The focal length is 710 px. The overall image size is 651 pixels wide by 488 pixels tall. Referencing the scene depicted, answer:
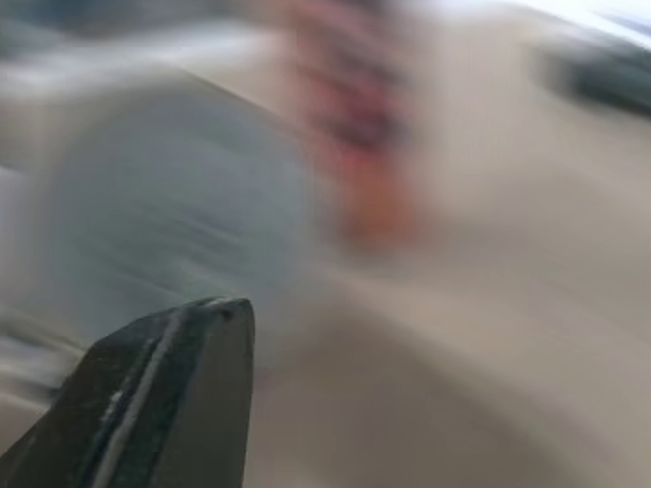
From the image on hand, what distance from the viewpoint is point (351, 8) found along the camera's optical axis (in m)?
0.301

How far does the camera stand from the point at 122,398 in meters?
0.069

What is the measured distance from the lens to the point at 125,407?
6.8 cm

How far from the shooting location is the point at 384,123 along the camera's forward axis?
33.6 centimetres

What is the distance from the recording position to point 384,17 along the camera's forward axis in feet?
1.047

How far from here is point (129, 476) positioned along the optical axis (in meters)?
0.061

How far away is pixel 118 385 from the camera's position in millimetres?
71

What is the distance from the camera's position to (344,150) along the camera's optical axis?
33.0 centimetres

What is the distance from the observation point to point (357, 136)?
1.077ft

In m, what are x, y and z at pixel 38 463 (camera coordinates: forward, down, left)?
(0.062, 0.018, 0.024)
